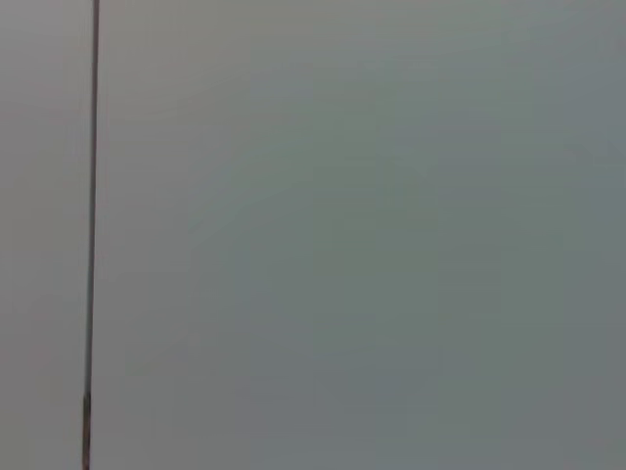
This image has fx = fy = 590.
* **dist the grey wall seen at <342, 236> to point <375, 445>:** 13.3 cm
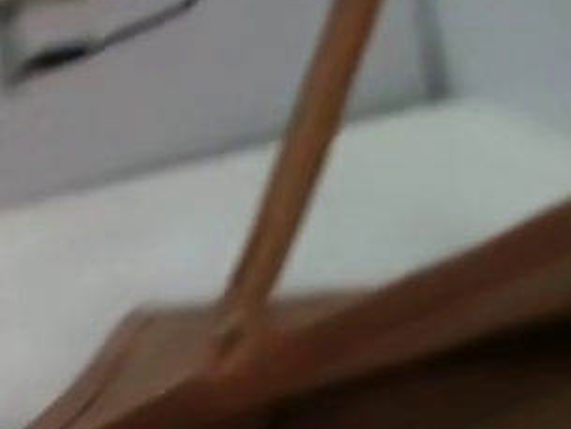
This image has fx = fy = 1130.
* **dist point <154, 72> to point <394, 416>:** 50.2 cm
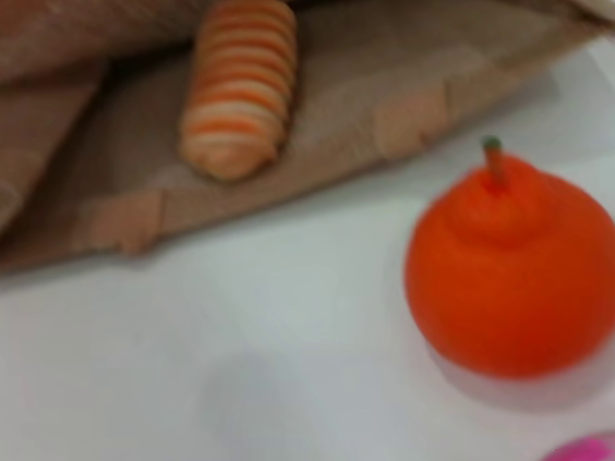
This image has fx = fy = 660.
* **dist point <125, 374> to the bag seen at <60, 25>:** 17.7 cm
